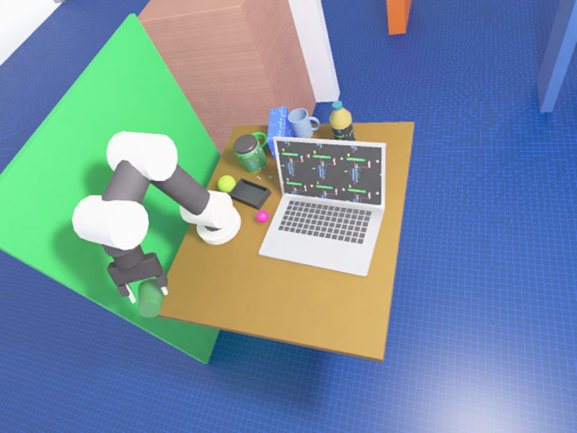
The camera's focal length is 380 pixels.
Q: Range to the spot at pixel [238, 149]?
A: 1.27 metres
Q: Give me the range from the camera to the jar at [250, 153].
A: 1.27 metres
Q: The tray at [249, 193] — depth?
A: 1.30 metres
